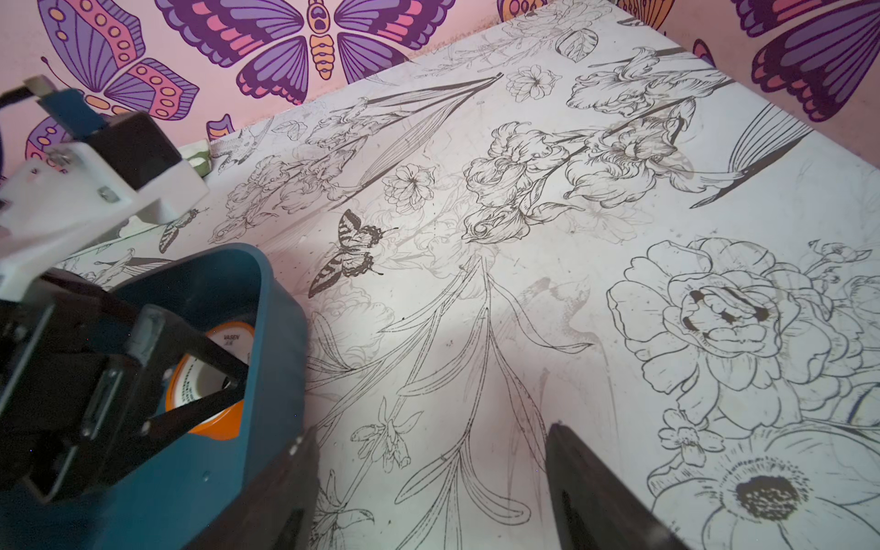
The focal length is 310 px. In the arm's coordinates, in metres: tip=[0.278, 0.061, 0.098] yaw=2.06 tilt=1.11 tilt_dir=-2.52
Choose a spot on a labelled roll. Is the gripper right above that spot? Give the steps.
Labelled roll: pixel (197, 379)
Spot straight below the gripper: (477, 475)
Error right in the image ≈ -0.152 m
Error up in the image ≈ 0.041 m
Image right, in the arm's axes = (cos(yaw), sin(yaw)) = (cos(2.06), sin(2.06)) = (-0.470, 0.883)
Image up, in the arm's axes = (-sin(yaw), cos(yaw)) = (-0.883, -0.470)
Move = error right * image right + error up * image up = -0.152 * (-0.470, 0.883) + 0.041 * (-0.883, -0.470) = (0.035, -0.153) m
Goal = tip + move = (0.278, 0.061) + (0.035, -0.153) = (0.313, -0.092) m
Length of the move = sqrt(0.035^2 + (-0.153)^2) = 0.157 m
Lined up (within 0.02 m)? 0.157 >= 0.02, so no
